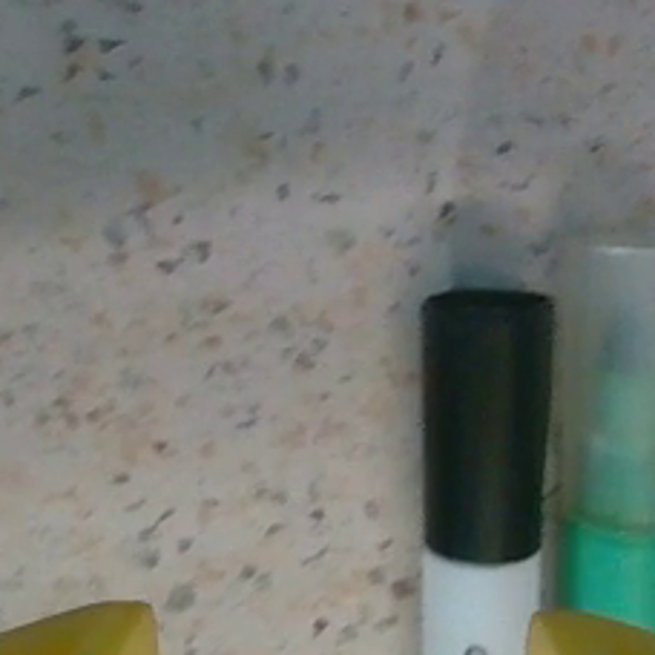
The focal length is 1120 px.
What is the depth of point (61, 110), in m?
0.131
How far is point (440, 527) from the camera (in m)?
0.134
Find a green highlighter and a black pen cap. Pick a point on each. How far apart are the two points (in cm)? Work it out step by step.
Green highlighter: pixel (627, 288), depth ≈ 13.2 cm
Black pen cap: pixel (486, 343), depth ≈ 13.0 cm
Offset across the image ≈ 1.8 cm
Depth offset = 13.2 - 13.0 = 0.2 cm
Straight-line distance = sqrt(offset across the image^2 + depth offset^2) = sqrt(1.8^2 + 0.2^2) = 1.8 cm
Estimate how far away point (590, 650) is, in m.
0.079
